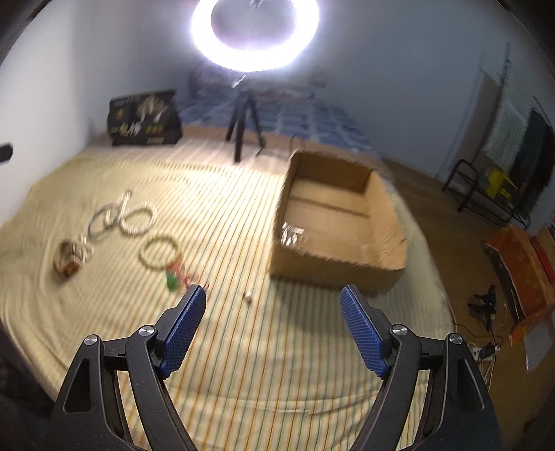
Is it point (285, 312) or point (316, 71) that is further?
point (316, 71)

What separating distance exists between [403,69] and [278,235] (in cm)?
179.1

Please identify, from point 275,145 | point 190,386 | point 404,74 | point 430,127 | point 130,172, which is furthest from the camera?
point 430,127

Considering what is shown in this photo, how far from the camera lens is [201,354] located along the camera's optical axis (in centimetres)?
18.1

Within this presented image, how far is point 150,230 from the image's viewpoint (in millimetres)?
282

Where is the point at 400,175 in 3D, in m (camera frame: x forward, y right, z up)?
(1.429, 1.006, 0.432)

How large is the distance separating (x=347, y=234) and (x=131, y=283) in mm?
318

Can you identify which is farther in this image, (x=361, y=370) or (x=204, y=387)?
(x=361, y=370)

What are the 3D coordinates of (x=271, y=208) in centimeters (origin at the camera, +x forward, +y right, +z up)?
(35.3, -0.3, 3.6)

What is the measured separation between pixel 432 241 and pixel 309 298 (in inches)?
41.65

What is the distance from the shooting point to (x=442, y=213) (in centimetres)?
115.1

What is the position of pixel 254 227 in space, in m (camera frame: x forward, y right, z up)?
(0.316, -0.026, 0.005)

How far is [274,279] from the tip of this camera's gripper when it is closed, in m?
0.131

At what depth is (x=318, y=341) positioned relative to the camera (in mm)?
206

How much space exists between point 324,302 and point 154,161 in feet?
1.474

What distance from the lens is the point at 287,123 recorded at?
0.789m

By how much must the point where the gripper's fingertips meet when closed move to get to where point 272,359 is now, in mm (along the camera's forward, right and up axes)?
(58, -2, -93)

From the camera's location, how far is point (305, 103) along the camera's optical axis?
1.059m

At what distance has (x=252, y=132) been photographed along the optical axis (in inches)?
24.17

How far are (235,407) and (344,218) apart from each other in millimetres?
320

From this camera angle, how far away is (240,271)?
0.259 metres

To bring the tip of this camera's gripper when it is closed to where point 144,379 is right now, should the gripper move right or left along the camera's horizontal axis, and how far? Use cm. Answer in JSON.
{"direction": "left", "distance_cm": 4.1}

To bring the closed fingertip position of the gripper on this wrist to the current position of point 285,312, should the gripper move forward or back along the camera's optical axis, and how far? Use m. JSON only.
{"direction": "forward", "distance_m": 0.100}

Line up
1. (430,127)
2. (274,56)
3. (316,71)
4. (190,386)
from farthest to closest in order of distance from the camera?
1. (430,127)
2. (316,71)
3. (274,56)
4. (190,386)

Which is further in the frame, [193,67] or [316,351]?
[193,67]

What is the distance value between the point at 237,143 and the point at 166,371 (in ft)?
1.552

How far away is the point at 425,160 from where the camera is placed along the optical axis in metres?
1.541
